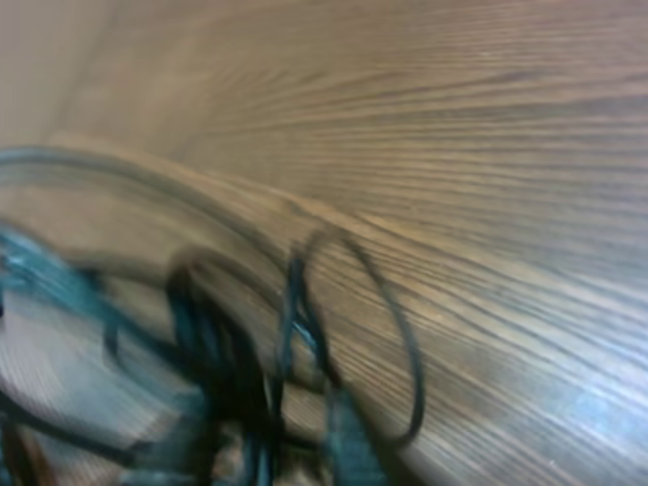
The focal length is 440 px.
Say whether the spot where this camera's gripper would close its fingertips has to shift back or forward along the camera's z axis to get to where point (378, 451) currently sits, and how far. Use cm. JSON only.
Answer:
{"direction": "back", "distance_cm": 3.0}

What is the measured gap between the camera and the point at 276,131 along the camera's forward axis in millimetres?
414

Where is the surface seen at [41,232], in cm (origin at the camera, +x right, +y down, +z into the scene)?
(-45.6, -1.6, 66.6)

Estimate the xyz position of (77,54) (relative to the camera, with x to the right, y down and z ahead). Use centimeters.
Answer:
(-49.1, -37.6, 82.5)

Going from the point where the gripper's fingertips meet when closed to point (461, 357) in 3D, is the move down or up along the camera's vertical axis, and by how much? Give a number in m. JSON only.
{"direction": "down", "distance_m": 0.029}

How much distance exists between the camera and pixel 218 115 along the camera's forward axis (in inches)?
19.08

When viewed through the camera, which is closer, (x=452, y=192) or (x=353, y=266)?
(x=452, y=192)

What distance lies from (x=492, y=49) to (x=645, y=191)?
0.143 meters

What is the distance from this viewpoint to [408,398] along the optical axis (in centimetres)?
25.6

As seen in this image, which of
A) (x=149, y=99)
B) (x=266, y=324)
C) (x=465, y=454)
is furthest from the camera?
(x=149, y=99)

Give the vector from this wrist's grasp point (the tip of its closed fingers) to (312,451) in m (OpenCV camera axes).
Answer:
(0.001, 0.096, 0.180)

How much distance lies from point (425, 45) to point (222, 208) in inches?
8.91

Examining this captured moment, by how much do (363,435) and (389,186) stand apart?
26.1cm

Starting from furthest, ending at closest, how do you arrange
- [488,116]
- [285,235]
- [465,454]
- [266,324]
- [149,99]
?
1. [149,99]
2. [285,235]
3. [266,324]
4. [488,116]
5. [465,454]

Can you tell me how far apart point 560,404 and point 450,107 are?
19.8 centimetres

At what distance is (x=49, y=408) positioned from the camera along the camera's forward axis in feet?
1.527

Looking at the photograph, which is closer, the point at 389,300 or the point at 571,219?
the point at 571,219

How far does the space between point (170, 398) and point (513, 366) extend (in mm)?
271

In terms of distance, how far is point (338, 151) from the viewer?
358mm

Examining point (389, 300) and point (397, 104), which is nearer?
point (389, 300)

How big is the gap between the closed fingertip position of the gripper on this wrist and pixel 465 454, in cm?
17.4

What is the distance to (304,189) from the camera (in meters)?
0.364

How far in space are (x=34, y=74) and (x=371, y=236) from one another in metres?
0.819

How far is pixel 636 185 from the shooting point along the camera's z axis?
0.764 feet

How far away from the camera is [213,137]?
0.474 m

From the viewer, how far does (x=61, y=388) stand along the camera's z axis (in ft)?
1.528

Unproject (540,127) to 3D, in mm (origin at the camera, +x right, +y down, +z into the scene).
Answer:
(129, -69, 272)
